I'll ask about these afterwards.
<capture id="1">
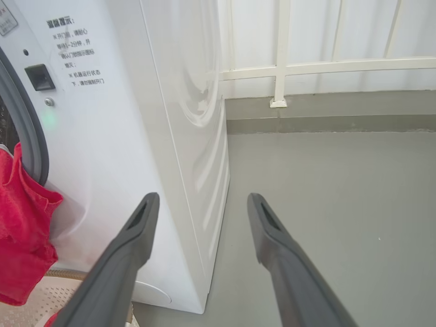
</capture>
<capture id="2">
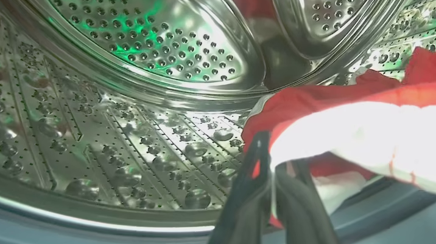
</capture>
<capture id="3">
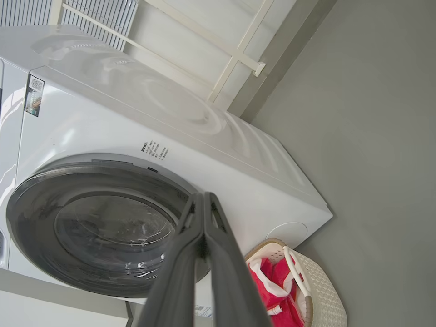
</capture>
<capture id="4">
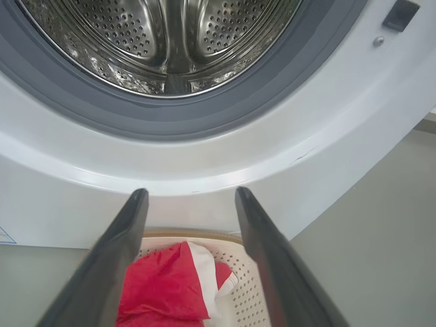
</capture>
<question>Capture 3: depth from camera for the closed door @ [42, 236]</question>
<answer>18.8 inches.</answer>
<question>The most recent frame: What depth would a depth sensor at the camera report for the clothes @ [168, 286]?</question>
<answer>13.0 inches.</answer>
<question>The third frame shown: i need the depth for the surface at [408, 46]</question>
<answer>25.8 inches.</answer>
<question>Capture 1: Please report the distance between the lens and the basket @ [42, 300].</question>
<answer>16.0 inches.</answer>
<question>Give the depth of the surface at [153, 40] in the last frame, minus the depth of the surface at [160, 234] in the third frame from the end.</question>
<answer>12.1 inches.</answer>
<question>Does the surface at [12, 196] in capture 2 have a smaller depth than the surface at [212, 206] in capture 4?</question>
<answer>Yes.</answer>
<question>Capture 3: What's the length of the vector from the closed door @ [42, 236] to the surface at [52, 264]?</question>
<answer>4.3 inches.</answer>
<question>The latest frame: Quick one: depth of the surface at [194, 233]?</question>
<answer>14.5 inches.</answer>
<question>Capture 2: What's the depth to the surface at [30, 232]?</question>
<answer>7.8 inches.</answer>
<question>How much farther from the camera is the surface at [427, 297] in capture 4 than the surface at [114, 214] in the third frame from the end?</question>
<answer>14.7 inches.</answer>
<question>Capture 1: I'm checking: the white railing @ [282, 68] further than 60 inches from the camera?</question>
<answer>No.</answer>
